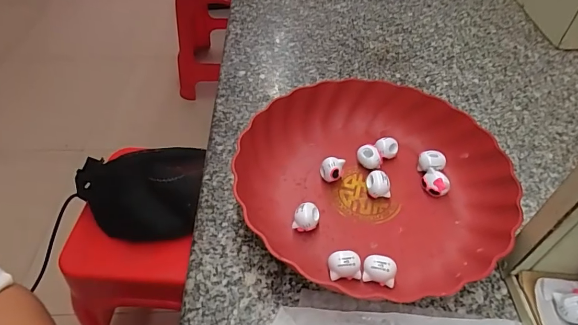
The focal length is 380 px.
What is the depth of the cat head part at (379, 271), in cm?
30.7
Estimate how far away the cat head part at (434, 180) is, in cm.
37.0
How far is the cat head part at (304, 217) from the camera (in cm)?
34.4
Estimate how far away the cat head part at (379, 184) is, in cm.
36.9
